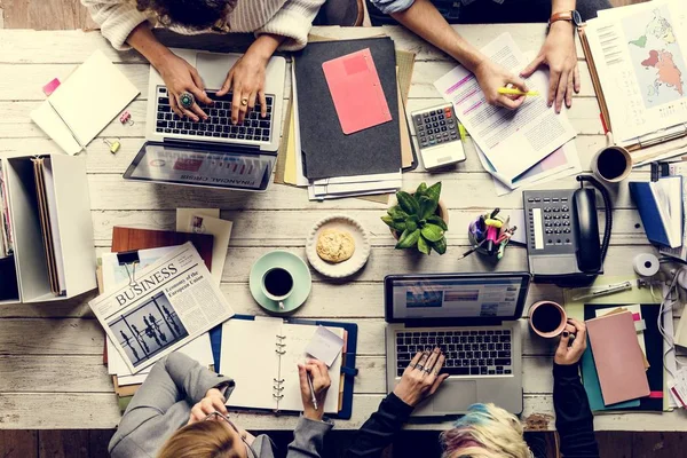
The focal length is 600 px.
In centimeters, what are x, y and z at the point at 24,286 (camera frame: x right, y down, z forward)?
(-72, 13, 135)

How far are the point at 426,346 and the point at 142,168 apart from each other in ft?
2.75

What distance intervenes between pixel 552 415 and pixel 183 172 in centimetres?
111

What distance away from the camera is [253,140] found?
153 centimetres

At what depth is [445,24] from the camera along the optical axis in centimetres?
156

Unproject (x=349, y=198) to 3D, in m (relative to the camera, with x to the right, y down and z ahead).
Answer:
(0.02, -0.08, 1.56)

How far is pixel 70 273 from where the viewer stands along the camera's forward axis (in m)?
1.43

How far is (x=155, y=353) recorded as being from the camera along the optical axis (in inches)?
60.8

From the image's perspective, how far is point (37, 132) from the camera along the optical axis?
1569 millimetres

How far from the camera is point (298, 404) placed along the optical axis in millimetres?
1522

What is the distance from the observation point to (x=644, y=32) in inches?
61.2

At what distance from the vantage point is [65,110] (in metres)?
1.56

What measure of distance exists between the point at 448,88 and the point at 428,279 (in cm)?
53

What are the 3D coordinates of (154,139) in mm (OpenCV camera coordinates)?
(-486, -231, 1540)

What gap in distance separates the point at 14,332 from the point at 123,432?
0.41 m

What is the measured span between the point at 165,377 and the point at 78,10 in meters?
1.51

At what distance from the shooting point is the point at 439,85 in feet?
5.17

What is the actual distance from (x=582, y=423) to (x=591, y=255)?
0.42 meters
